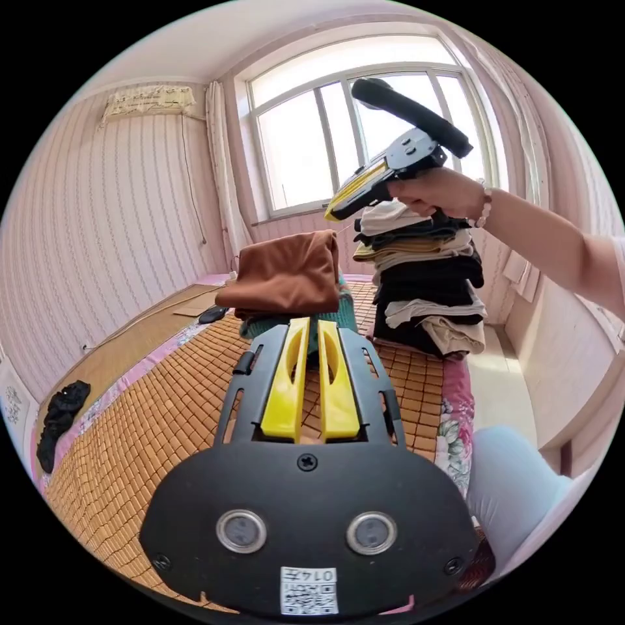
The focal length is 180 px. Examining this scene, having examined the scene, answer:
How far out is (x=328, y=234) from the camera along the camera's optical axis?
1.442ft

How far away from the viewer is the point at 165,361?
0.565m

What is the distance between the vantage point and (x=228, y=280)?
4.097 ft

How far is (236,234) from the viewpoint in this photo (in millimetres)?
1683

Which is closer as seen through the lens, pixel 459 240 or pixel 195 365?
pixel 459 240

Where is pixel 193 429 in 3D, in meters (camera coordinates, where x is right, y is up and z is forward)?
(-0.289, -0.260, 0.327)

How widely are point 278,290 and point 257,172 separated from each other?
198.1 centimetres

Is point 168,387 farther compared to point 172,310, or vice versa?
point 172,310

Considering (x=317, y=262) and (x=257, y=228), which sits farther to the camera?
(x=257, y=228)

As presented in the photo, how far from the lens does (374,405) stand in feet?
0.225

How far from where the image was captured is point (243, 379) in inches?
3.02

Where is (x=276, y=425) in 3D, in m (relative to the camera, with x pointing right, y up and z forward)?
(-0.015, -0.040, 0.062)

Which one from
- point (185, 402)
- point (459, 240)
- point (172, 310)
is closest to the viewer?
point (459, 240)

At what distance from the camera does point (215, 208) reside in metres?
1.628

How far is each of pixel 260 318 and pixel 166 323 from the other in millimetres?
855

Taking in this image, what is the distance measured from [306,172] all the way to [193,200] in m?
1.194

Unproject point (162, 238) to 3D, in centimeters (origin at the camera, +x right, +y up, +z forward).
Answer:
(-143.6, 75.0, 125.8)

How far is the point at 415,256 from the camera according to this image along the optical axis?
0.378 meters

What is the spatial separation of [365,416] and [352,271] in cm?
154.1

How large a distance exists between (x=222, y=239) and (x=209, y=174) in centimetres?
78.7

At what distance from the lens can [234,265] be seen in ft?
6.162

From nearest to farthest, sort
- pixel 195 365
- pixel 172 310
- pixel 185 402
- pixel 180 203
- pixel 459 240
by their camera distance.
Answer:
pixel 459 240 < pixel 185 402 < pixel 195 365 < pixel 172 310 < pixel 180 203

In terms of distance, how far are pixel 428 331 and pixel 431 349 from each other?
0.149 ft
